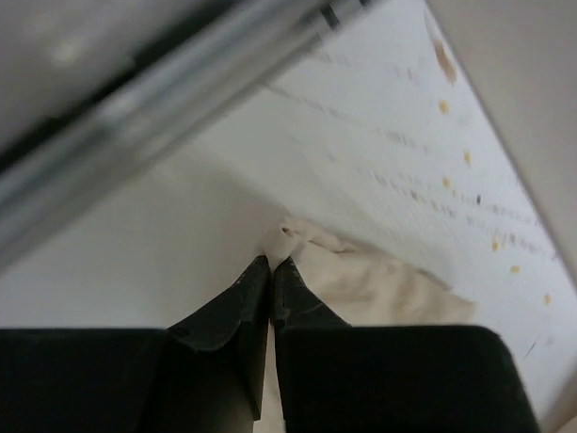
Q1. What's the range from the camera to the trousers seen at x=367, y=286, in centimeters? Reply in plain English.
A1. By my estimate, the trousers seen at x=367, y=286 are 23.0cm from the camera.

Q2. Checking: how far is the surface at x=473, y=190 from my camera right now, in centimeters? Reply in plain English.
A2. The surface at x=473, y=190 appears at a camera distance of 26.9cm.

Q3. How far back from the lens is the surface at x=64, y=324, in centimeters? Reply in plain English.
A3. The surface at x=64, y=324 is at a depth of 19.6cm.

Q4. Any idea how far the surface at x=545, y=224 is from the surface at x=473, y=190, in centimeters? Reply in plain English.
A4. The segment joining the surface at x=545, y=224 and the surface at x=473, y=190 has a length of 7.9cm.

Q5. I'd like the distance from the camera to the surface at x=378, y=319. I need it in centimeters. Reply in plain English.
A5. Measured from the camera, the surface at x=378, y=319 is 23.0cm away.

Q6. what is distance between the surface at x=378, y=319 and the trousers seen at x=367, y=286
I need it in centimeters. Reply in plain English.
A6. The straight-line distance between the surface at x=378, y=319 and the trousers seen at x=367, y=286 is 2.2cm.

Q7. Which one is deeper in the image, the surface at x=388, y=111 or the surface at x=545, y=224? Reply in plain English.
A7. Of the surface at x=545, y=224 and the surface at x=388, y=111, the one sitting further away is the surface at x=545, y=224.

